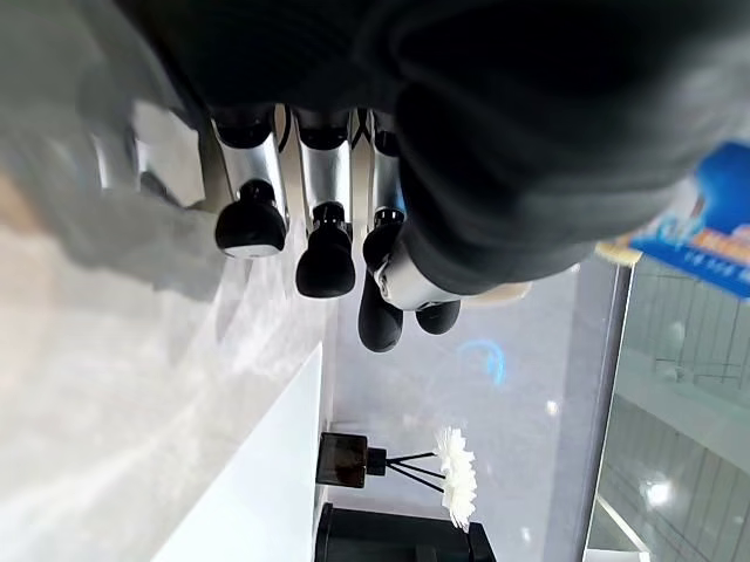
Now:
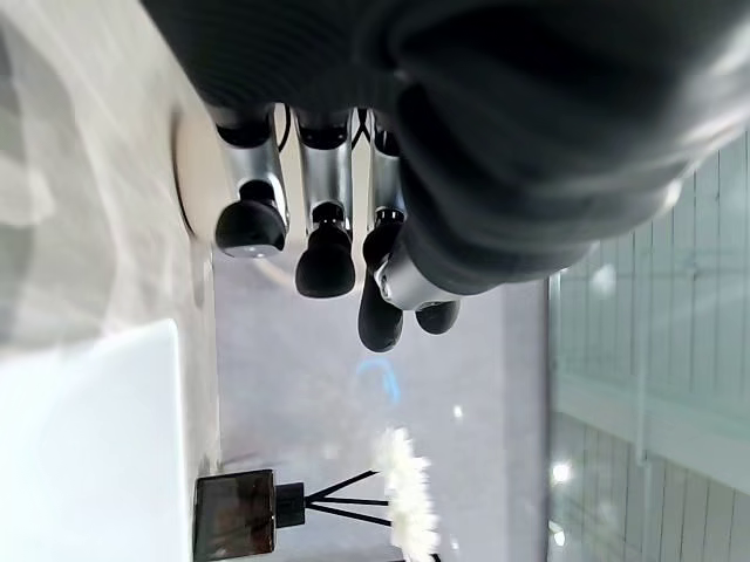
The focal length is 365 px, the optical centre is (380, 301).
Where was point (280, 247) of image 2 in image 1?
on the gripper
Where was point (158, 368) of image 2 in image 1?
[313, 372]
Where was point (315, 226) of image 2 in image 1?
on the gripper
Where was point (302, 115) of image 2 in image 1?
on the gripper
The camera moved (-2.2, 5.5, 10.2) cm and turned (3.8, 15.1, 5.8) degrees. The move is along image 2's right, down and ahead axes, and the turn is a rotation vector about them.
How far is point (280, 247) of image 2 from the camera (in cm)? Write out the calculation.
In image 1: it moves with the camera, so can't triangulate
Estimated depth ≈ 13.3 cm
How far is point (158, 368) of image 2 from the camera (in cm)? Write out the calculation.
In image 1: (313, 372)
Lens distortion: small
Without the rotation = (313, 372) rotated by (-3.8, -15.1, -5.8) degrees = (214, 417)
Parallax in x = 214 − 158 = 56 px
Pixels from centre = 214 − 380 = -166 px
Depth = (focal length × move right − pixels from centre × move ahead) ÷ parallax = (365 × (-2.2) − (-166) × 10.2) ÷ 56 = (-803 − (-1693.2)) ÷ 56 = 890.2 ÷ 56 = 15.9 cm
